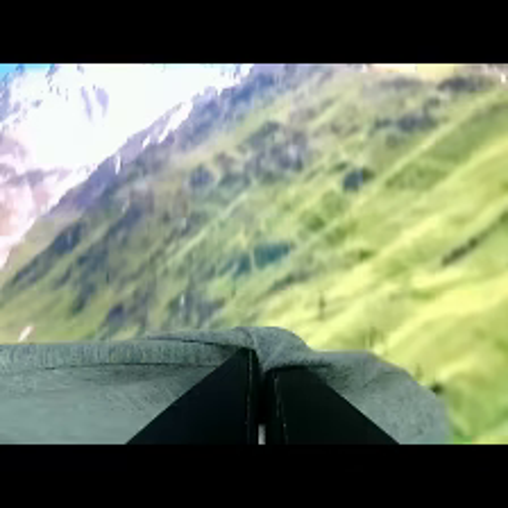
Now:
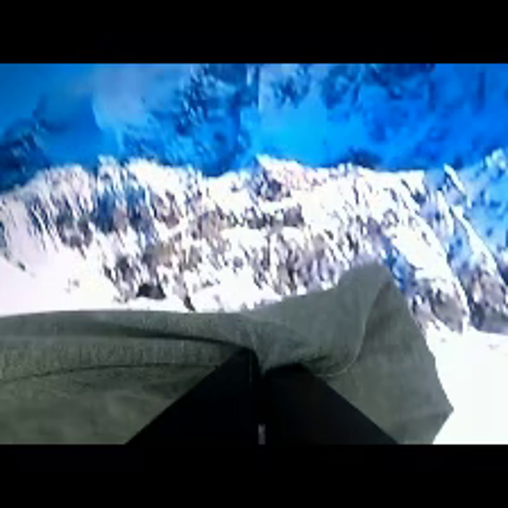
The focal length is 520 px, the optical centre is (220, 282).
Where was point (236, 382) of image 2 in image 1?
on the gripper
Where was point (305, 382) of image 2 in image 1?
on the gripper
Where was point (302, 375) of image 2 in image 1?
on the gripper
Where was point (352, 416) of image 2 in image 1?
on the gripper
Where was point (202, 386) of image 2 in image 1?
on the gripper
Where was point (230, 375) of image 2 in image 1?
on the gripper
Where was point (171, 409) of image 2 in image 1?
on the gripper
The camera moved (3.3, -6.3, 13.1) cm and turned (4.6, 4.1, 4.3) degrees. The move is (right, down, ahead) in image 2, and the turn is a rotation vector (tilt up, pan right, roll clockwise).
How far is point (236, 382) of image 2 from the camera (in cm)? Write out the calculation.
Match in image 1: it moves with the camera, so can't triangulate
Estimated depth: about 13.1 cm
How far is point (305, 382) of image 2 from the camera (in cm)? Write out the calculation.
Match in image 1: it moves with the camera, so can't triangulate
Estimated depth: about 13.1 cm
